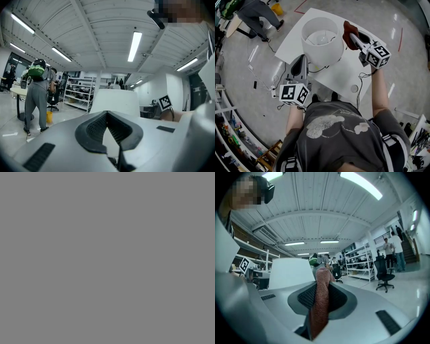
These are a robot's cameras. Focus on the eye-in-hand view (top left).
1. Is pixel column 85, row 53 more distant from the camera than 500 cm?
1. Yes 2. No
2
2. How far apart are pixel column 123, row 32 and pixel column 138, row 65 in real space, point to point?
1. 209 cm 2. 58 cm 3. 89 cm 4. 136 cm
1
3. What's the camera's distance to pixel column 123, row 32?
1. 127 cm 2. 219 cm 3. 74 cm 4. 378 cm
1
